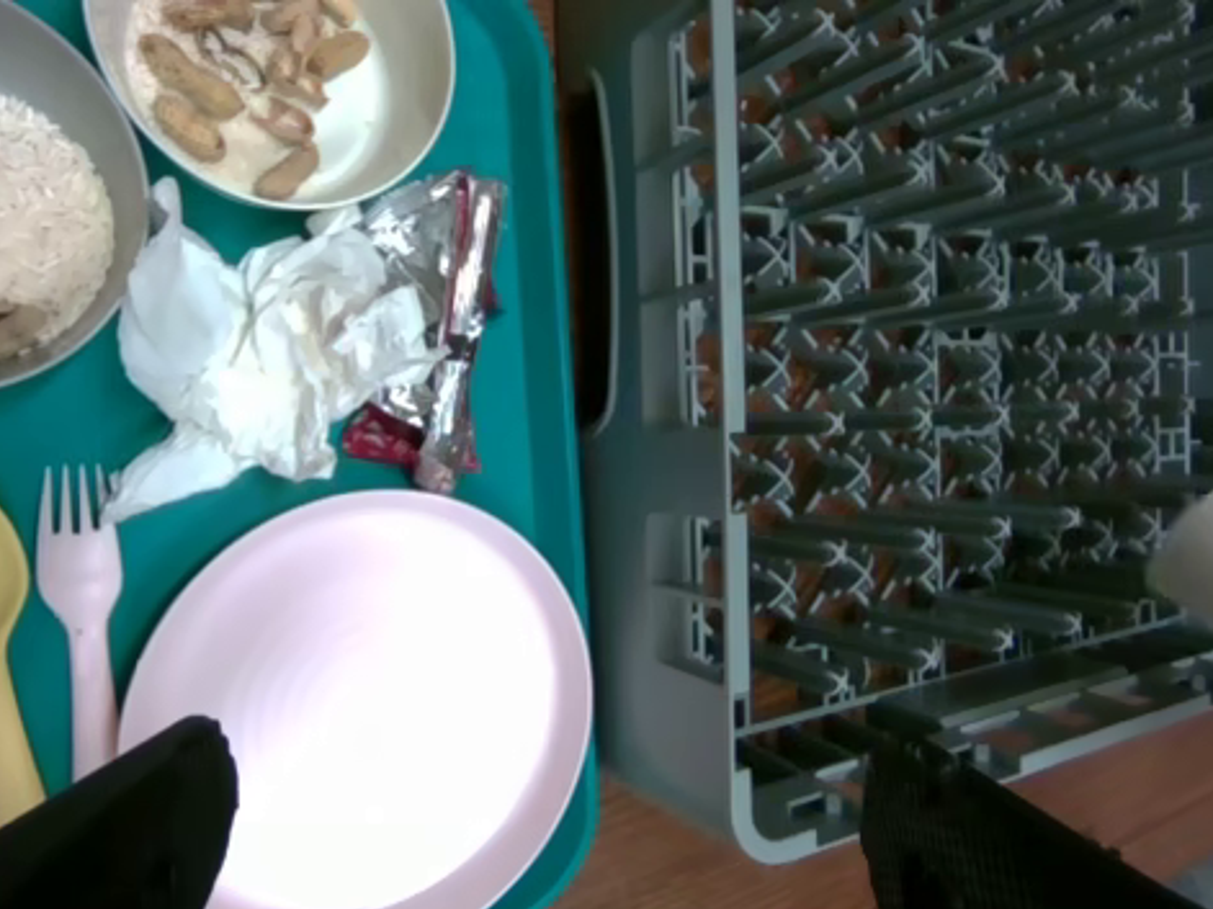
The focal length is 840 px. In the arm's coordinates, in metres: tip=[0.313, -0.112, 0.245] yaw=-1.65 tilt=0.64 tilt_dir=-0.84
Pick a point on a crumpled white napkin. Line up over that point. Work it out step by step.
Crumpled white napkin: at (263, 348)
Spot straight below the gripper: (251, 551)
Error right in the image ≈ 0.002 m
Error up in the image ≈ 0.072 m
Image right, in the arm's axes = (cos(yaw), sin(yaw)) = (cos(-1.65), sin(-1.65)) = (-0.079, -0.997)
Image up, in the arm's axes = (-sin(yaw), cos(yaw)) = (0.997, -0.079)
Move = error right × image right + error up × image up = 0.002 × (-0.079, -0.997) + 0.072 × (0.997, -0.079) = (0.072, -0.008) m
New position = tip + move = (0.313, -0.112) + (0.072, -0.008) = (0.385, -0.120) m
Length of the move = √(0.072² + (-0.008)²) = 0.072 m
Lined up before the move (within 0.02 m)? 0.072 ≥ 0.02, so no
